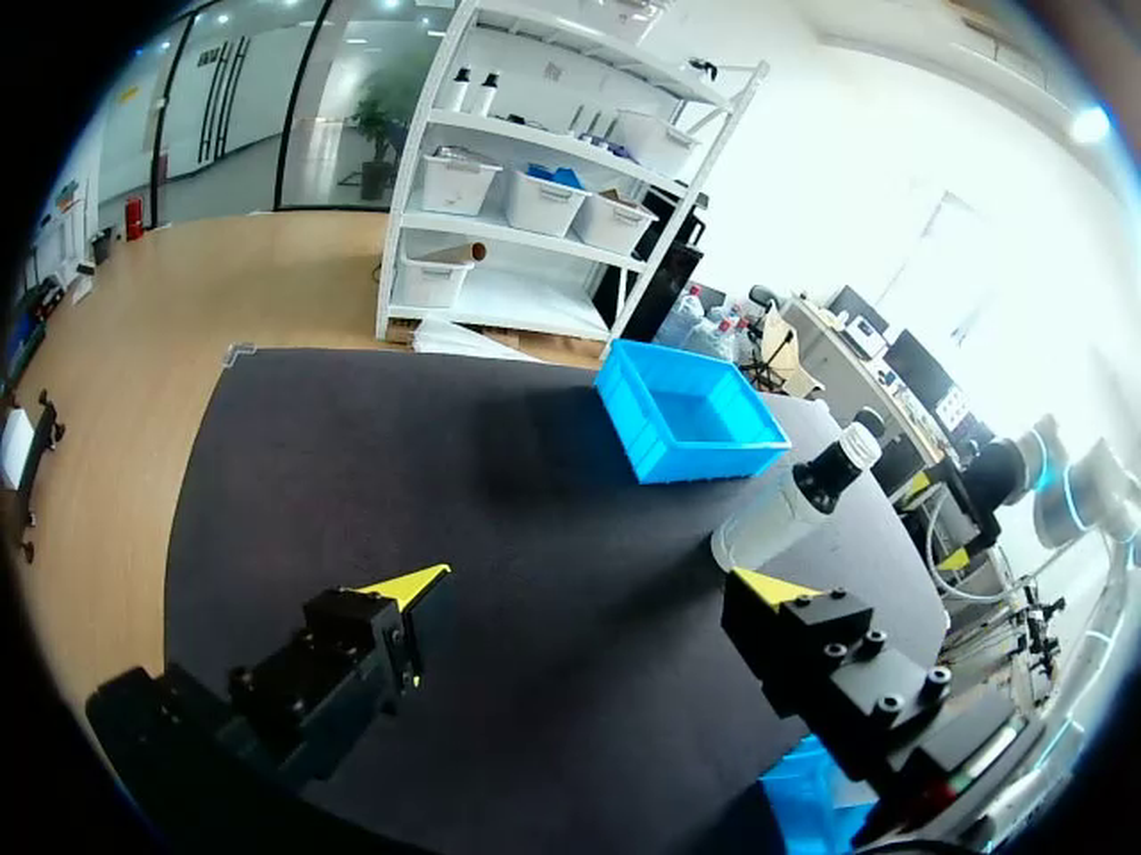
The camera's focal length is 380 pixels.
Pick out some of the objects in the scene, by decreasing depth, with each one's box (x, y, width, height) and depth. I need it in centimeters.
- computer monitor: [827, 285, 63, 50]; 236.1 cm
- white desk: [781, 297, 164, 171]; 212.7 cm
- clear bottle: [653, 285, 51, 62]; 190.6 cm
- office chair: [742, 306, 83, 91]; 178.9 cm
- white metal shelf: [390, 265, 220, 77]; 159.5 cm
- white storage bin: [574, 194, 84, 61]; 133.6 cm
- white storage bin: [392, 249, 82, 59]; 130.7 cm
- white storage bin: [506, 171, 84, 66]; 120.0 cm
- white metal shelf: [401, 194, 244, 79]; 119.7 cm
- white storage bin: [613, 110, 88, 68]; 112.2 cm
- white storage bin: [423, 155, 80, 61]; 106.7 cm
- white metal shelf: [428, 109, 258, 87]; 103.2 cm
- blue plastic bin: [595, 340, 195, 144]; 51.7 cm
- clear bottle: [711, 422, 170, 150]; 28.6 cm

